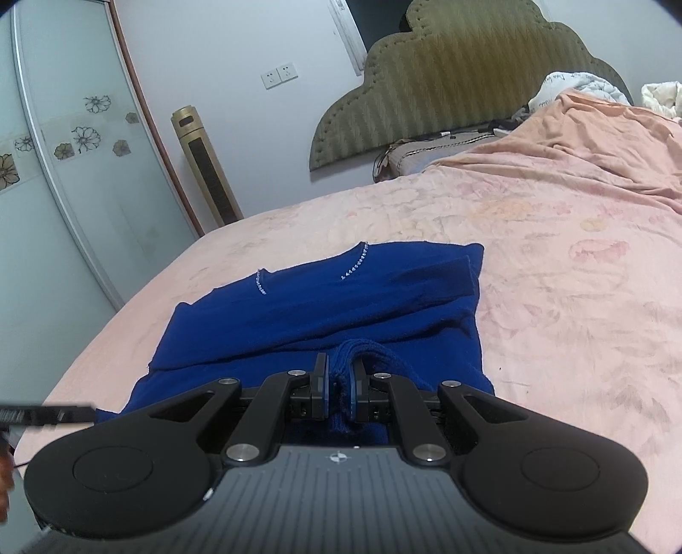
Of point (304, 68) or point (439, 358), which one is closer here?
point (439, 358)

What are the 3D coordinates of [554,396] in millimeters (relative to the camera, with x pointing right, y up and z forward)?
(156, -80, 179)

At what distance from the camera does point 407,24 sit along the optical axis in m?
1.179

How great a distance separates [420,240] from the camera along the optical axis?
0.456 metres

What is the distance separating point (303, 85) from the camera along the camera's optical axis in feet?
4.454

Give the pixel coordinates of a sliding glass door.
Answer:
(63, 170)

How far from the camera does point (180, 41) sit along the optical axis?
1.192 meters

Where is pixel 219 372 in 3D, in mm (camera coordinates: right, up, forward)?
(-135, -100, 339)

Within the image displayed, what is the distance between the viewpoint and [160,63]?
4.098 ft

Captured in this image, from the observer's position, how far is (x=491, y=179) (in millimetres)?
555

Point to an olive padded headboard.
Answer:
(460, 72)

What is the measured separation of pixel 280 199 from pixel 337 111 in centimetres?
56.8

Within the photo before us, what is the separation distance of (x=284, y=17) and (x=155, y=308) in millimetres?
1530

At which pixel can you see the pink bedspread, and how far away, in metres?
(554, 264), 0.296 metres

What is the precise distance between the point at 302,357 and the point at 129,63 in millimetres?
1994

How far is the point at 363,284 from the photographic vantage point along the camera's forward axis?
1.269ft

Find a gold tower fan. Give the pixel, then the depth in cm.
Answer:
(204, 165), 132.6 cm

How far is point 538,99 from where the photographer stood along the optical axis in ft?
2.152

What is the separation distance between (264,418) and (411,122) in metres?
1.616

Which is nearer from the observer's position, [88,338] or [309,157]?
[88,338]

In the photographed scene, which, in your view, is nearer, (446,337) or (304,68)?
(446,337)
